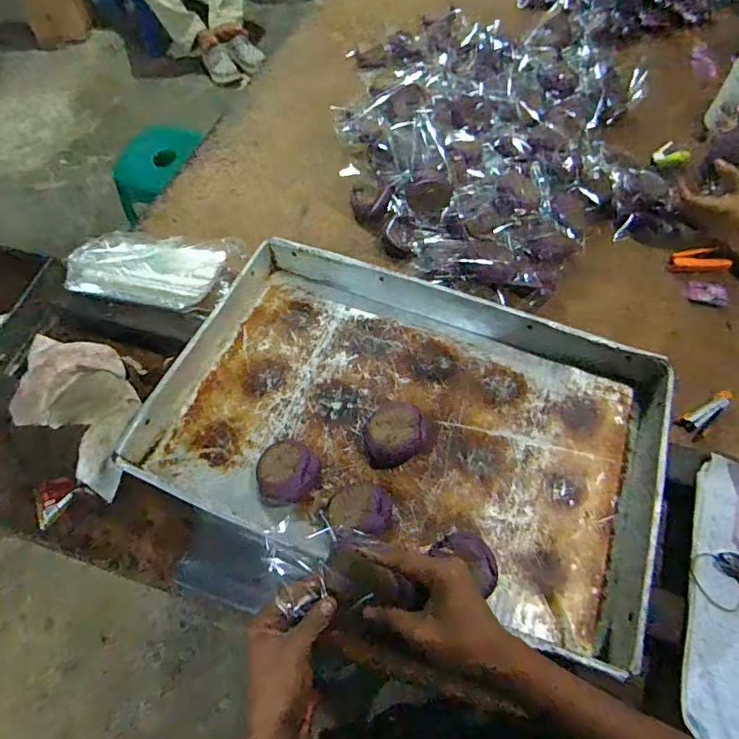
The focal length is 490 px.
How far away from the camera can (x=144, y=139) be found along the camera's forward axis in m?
1.35

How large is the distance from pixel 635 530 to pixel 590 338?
258 millimetres

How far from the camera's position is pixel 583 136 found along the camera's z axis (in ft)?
3.25

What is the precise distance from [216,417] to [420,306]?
0.35 metres

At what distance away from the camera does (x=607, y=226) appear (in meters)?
0.92

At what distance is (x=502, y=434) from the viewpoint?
2.211 feet

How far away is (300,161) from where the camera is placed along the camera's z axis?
3.408 ft

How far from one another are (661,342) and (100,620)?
4.688 ft

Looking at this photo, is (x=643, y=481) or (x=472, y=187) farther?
(x=472, y=187)

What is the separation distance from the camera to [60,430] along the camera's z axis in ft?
2.12

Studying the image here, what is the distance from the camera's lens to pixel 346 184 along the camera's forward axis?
3.280 ft

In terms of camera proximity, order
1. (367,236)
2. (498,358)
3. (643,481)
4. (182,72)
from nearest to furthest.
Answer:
(643,481) → (498,358) → (367,236) → (182,72)

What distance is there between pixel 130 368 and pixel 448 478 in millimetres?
486

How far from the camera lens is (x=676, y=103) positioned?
123.5 centimetres

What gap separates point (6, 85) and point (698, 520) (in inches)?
114.21

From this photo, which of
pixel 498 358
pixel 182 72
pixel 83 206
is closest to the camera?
pixel 498 358

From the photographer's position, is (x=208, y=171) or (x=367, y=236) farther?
(x=208, y=171)

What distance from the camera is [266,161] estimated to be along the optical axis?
1034 millimetres

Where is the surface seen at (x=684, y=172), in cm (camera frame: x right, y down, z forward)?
(58.6, -36.6, 91.0)

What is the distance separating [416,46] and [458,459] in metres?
1.07

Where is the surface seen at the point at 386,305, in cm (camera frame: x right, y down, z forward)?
(2.8, -10.2, 78.3)

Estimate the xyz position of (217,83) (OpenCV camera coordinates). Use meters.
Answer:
(-0.692, -1.306, 2.239)
